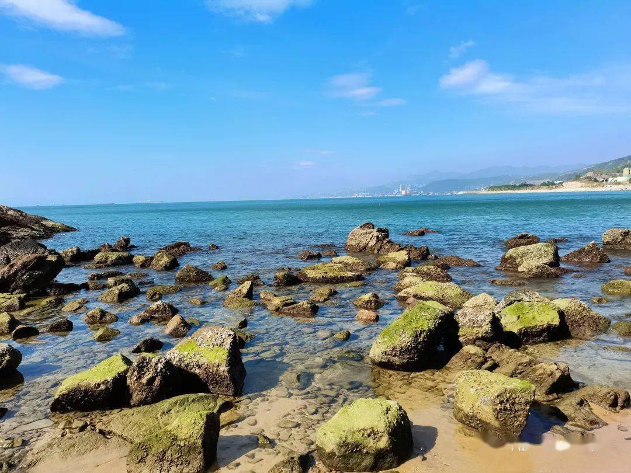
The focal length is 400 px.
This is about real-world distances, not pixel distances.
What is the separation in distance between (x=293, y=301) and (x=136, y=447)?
10700 millimetres

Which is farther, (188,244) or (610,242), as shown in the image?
(188,244)

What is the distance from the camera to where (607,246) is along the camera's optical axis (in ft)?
108

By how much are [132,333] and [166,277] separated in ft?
39.1

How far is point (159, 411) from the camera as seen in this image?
8.16 m

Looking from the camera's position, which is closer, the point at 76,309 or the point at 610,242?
the point at 76,309

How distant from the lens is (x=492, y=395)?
24.6ft

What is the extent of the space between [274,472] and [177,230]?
2593 inches

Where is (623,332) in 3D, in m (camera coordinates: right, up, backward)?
(9.68, -3.02, -12.65)

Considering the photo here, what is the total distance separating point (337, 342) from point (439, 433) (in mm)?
5544

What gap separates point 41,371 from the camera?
11211 mm

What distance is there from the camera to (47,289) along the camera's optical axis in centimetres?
2222

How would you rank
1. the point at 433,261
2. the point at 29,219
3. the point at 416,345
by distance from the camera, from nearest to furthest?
the point at 416,345 < the point at 433,261 < the point at 29,219

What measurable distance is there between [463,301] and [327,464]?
11.3 metres

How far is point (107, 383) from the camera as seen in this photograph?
29.1 ft

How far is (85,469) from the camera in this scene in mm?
6875

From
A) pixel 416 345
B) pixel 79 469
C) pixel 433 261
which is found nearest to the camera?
pixel 79 469

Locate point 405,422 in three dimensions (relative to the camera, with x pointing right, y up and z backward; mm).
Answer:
(1604, -3306, -7141)

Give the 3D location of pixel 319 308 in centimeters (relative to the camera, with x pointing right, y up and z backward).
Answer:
(16, -304, -1709)

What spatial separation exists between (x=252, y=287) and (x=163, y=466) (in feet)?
41.8

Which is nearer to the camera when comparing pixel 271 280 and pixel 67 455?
pixel 67 455

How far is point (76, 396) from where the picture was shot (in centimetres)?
878

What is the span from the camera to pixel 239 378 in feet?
32.6
